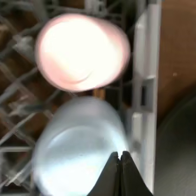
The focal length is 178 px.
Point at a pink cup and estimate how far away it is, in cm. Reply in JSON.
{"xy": [82, 51], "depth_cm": 12.9}
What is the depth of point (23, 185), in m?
0.212
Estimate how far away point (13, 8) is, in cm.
21.7
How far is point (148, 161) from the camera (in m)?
0.152
